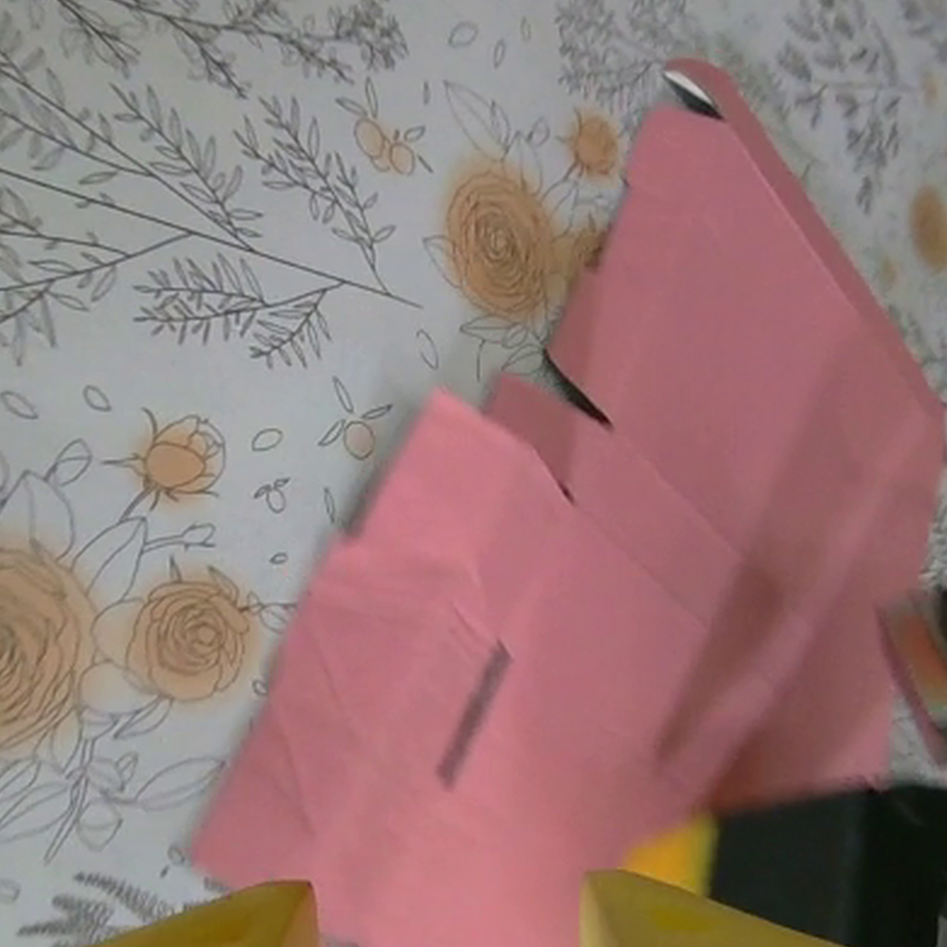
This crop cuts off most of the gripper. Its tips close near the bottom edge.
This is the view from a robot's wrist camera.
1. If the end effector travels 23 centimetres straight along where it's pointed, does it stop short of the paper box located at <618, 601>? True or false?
false
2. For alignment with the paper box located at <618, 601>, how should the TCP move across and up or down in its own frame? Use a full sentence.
Aligning the claw with the paper box located at <618, 601> in the gripper frame takes 53 millimetres right and 56 millimetres down.
